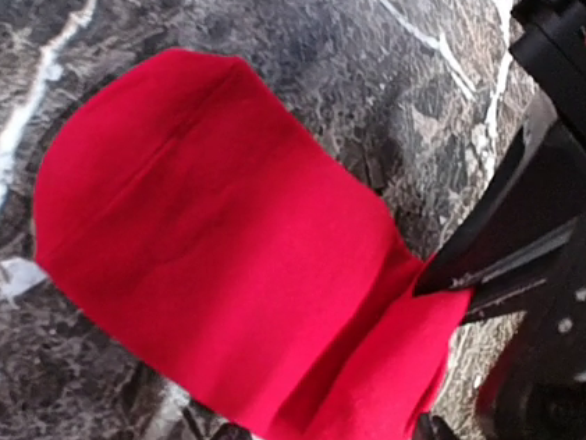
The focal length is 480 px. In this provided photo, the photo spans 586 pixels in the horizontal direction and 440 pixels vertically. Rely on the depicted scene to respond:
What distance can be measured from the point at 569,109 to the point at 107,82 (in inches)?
4.41

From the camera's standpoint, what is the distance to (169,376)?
0.12 m

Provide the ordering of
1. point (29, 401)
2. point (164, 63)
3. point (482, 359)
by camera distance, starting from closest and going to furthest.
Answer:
point (29, 401)
point (164, 63)
point (482, 359)

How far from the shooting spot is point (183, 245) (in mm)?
122

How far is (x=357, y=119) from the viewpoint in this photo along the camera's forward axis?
0.523ft

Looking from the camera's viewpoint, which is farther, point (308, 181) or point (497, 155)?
point (497, 155)

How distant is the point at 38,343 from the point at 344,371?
0.277ft

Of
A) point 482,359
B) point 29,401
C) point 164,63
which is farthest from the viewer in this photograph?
point 482,359

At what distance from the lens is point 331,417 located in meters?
0.12

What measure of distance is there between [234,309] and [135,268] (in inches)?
1.11

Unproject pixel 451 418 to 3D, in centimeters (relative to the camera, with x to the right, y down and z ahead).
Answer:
(6.2, 8.0, 17.3)

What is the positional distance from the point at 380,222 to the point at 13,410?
0.12 meters

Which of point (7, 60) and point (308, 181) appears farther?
point (308, 181)

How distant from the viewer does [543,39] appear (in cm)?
8.1

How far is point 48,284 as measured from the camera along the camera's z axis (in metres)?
0.11

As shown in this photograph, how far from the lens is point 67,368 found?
10.8 cm

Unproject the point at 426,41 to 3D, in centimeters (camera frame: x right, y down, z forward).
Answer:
(5.5, -7.3, 18.2)

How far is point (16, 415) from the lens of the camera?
9.9 cm

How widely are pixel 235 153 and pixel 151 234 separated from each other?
33 millimetres

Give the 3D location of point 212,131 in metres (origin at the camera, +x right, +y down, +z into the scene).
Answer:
(-0.022, -0.024, 0.128)

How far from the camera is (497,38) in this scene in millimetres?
211

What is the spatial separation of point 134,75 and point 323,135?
0.06m
